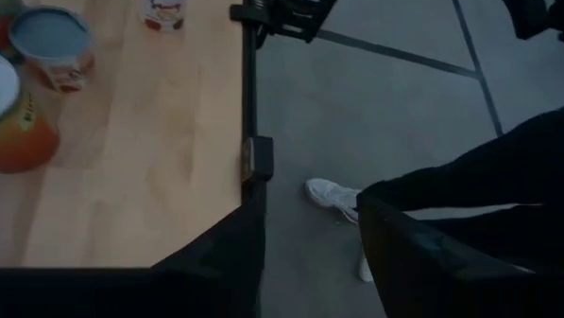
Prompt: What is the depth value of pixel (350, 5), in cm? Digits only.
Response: 193.9

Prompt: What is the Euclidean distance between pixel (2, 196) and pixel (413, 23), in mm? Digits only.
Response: 2378

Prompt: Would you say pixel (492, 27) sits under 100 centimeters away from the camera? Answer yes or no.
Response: No.

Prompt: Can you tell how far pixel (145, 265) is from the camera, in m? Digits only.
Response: 0.307

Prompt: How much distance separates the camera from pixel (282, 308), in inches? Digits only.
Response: 45.7

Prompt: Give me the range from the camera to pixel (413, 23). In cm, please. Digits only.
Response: 210.6

